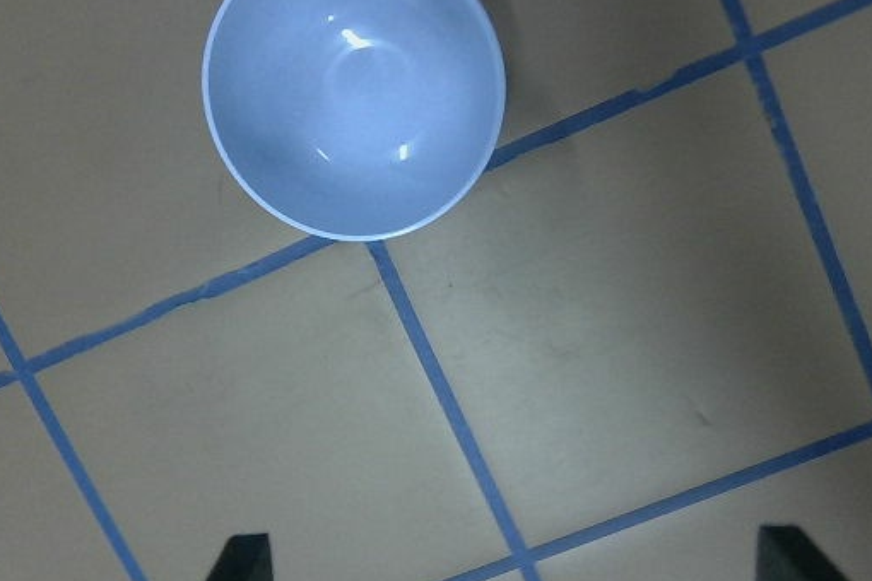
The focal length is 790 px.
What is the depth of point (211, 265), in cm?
48.2
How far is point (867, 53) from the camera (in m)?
0.44
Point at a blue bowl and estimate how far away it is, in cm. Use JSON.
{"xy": [353, 62], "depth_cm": 44.8}
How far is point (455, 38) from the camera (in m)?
0.42
